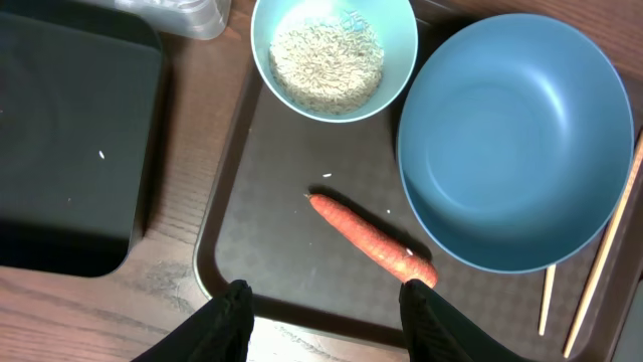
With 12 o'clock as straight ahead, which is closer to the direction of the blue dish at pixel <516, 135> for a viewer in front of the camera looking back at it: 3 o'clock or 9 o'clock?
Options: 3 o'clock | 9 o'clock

9 o'clock

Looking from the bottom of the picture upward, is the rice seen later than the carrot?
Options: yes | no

yes

